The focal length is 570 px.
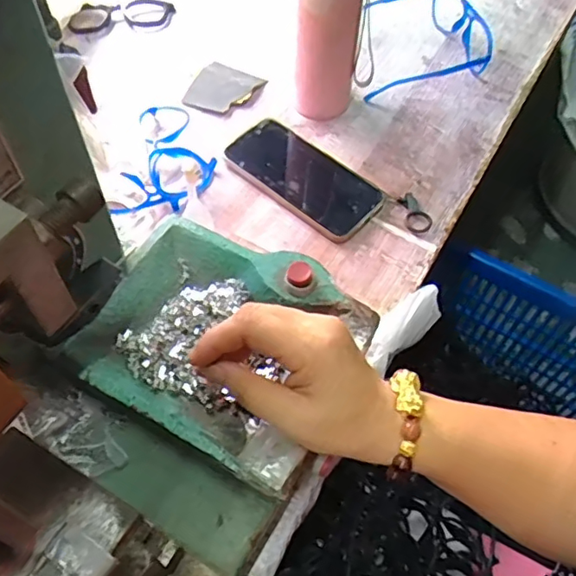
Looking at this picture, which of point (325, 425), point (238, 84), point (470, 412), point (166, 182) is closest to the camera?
point (325, 425)

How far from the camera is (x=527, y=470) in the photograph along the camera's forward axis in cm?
33.9

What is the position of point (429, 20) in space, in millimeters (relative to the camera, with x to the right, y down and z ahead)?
(176, -334, 712)

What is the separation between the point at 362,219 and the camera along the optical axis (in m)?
0.55

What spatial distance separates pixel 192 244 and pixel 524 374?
852 mm

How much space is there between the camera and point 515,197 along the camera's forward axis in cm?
144.8

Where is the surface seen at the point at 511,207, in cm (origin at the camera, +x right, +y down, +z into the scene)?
(58.0, -21.0, 148.0)

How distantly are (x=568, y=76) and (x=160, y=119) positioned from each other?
600 mm

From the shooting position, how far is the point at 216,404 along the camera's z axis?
381mm

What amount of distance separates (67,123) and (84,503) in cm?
20.8

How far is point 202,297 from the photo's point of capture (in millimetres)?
426

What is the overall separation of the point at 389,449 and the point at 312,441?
48mm

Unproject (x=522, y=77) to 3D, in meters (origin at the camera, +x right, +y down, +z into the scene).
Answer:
(0.277, -0.248, 0.673)

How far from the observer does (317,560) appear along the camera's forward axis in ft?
1.54

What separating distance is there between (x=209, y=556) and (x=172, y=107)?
1.487ft

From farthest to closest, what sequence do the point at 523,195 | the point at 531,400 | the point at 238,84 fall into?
1. the point at 523,195
2. the point at 531,400
3. the point at 238,84

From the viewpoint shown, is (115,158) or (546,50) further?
(546,50)

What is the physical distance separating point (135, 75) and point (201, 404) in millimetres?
472

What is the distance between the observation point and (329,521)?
19.36 inches

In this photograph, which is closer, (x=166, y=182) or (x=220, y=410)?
(x=220, y=410)

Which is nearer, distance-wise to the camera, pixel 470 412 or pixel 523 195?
pixel 470 412

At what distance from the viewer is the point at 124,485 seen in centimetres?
37.2

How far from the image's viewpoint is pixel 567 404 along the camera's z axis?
108.9cm
